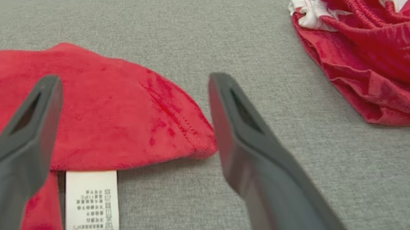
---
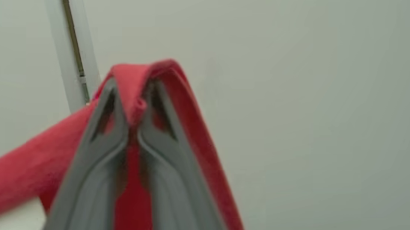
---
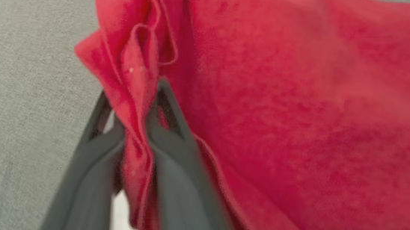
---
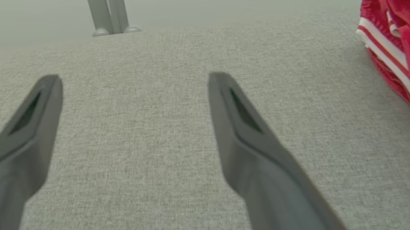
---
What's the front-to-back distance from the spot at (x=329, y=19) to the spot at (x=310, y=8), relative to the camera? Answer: ~12.6 in
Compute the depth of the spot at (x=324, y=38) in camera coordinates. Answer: ~15.3 in
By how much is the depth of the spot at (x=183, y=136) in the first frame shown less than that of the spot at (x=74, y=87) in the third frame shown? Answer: 2.8 in
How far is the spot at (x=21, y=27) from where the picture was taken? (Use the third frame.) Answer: ~14.0 in
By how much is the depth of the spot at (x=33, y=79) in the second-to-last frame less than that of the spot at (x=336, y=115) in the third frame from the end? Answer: 19.9 in
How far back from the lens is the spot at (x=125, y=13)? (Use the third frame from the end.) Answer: ~29.8 in
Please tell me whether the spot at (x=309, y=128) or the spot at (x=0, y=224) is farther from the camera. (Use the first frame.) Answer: the spot at (x=309, y=128)
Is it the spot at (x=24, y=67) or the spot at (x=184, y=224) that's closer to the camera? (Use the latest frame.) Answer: the spot at (x=184, y=224)
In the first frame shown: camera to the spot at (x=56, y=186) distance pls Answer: ~7.5 in
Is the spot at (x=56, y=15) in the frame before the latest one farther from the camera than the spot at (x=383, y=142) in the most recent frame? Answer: yes
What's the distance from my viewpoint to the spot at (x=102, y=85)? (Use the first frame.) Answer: ~8.2 in
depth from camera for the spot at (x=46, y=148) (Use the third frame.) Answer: ~10.5 in
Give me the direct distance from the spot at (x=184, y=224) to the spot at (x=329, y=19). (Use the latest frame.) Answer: ~11.9 in
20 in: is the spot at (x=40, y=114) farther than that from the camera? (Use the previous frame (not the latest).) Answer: no
